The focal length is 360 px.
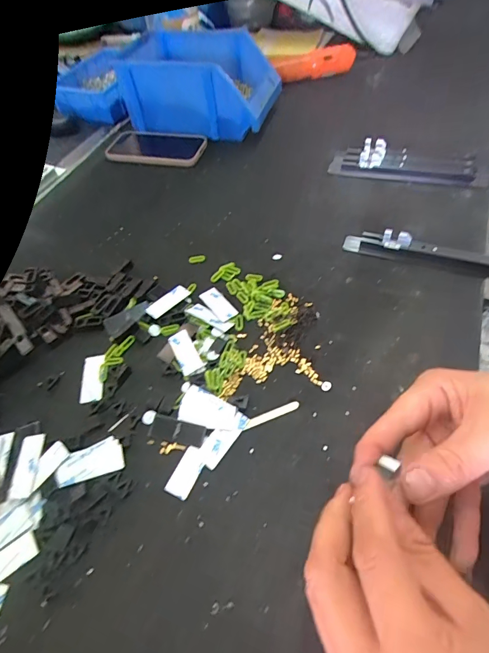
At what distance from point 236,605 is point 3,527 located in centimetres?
18.8

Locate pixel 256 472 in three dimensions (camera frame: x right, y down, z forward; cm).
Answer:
(1.0, 11.9, 29.4)

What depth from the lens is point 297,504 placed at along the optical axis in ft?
0.914

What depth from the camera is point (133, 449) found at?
0.310m

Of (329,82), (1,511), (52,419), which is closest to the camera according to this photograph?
(1,511)

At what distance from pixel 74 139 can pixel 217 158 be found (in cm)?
31.0

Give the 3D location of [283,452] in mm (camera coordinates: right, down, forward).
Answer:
(32, 105, 302)

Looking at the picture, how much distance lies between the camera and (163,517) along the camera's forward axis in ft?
0.919

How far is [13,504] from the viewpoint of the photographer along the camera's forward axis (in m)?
0.288

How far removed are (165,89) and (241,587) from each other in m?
0.632

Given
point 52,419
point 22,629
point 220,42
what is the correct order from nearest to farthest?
point 22,629 → point 52,419 → point 220,42

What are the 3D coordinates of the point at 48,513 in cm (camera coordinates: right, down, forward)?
(-15.4, 14.6, 28.5)

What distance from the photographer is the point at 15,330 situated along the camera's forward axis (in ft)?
1.238

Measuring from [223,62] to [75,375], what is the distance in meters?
0.564

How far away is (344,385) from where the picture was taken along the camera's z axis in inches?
13.08

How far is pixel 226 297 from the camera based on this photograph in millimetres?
400

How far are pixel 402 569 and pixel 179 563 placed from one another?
169 millimetres

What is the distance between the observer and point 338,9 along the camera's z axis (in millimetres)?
620

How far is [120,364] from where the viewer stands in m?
0.361

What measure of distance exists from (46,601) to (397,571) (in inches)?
9.53

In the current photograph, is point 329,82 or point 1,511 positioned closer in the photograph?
point 1,511

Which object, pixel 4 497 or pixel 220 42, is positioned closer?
pixel 4 497
